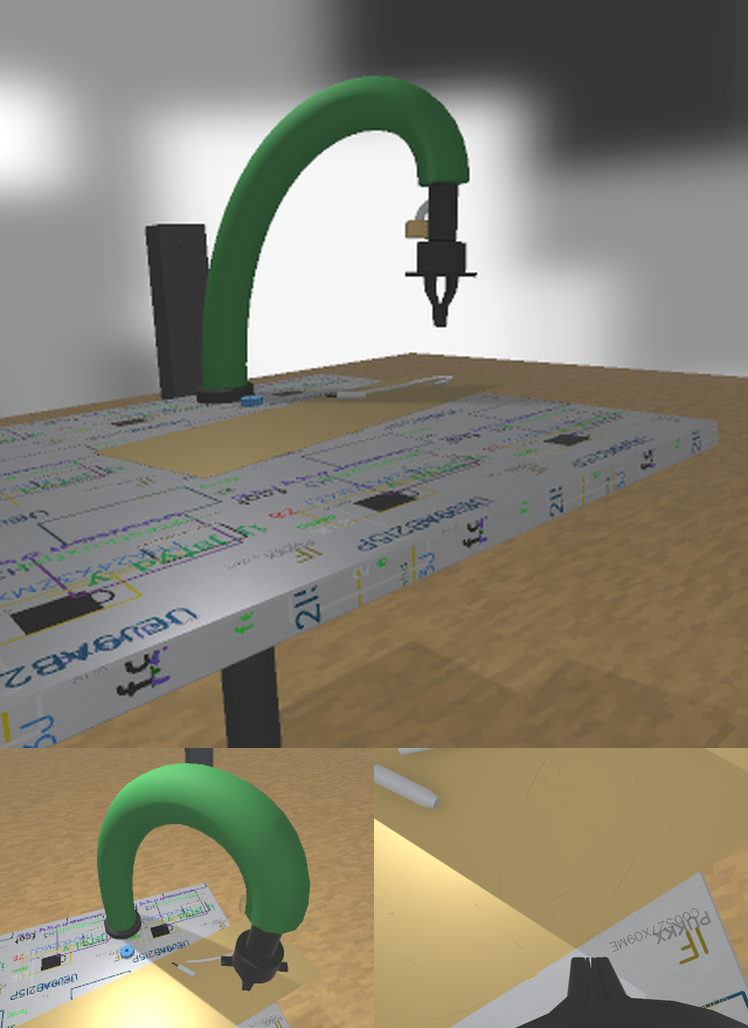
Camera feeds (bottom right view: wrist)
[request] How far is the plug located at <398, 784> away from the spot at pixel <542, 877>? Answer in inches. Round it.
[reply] 4 in
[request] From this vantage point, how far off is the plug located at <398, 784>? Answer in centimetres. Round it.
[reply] 22 cm
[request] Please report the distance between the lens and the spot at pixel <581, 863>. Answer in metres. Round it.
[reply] 0.23 m
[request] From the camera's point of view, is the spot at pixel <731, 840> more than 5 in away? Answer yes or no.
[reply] Yes
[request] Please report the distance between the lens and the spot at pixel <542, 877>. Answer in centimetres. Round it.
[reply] 23 cm
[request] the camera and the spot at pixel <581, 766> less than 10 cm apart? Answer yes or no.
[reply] No
